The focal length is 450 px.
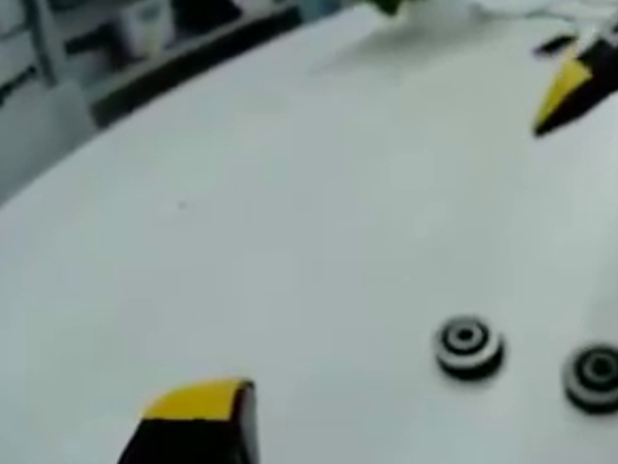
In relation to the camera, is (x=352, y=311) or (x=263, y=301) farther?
(x=263, y=301)

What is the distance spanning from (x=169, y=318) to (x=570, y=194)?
0.383m

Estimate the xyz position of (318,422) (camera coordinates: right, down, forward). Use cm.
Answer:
(-0.1, 12.1, 27.6)

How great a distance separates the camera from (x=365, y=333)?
0.322 m

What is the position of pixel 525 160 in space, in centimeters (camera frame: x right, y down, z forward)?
(21.7, -7.1, 41.6)

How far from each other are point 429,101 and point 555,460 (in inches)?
20.31

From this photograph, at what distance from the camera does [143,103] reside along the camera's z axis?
2498mm

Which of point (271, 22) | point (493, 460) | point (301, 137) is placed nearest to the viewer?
point (493, 460)

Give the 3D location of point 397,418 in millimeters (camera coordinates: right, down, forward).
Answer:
(46, 115, 259)

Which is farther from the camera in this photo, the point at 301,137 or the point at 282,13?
the point at 282,13

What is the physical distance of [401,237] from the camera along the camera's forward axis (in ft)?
1.279

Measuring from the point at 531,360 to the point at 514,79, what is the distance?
478 millimetres

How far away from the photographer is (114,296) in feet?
1.514

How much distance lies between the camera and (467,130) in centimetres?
50.2

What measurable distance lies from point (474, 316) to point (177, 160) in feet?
1.833

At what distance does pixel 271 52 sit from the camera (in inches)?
45.66

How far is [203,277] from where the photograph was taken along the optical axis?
1.438 ft

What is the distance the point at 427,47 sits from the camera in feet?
2.692

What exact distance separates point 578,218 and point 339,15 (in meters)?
1.222

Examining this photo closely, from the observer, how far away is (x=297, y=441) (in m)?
0.270

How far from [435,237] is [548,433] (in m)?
0.199

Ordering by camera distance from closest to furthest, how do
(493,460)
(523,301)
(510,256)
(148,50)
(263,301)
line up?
(493,460)
(523,301)
(510,256)
(263,301)
(148,50)

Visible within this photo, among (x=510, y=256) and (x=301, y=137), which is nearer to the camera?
(x=510, y=256)
